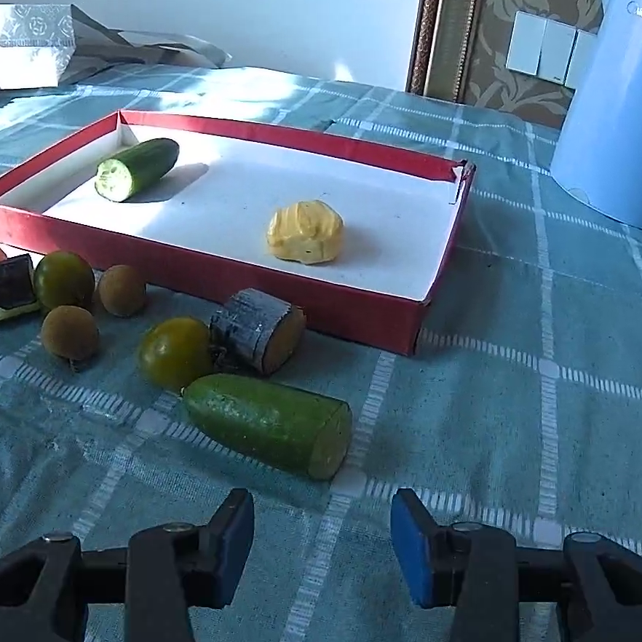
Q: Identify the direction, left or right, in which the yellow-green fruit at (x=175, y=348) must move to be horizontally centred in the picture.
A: right
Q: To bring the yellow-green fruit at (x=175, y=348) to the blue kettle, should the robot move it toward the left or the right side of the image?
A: right
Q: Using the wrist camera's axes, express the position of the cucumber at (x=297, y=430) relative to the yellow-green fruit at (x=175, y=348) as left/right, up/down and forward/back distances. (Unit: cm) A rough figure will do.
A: right 5 cm, then down 3 cm, then back 3 cm
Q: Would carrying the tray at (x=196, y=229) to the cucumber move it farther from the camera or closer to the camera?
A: closer
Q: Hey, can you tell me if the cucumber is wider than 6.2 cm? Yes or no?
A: no
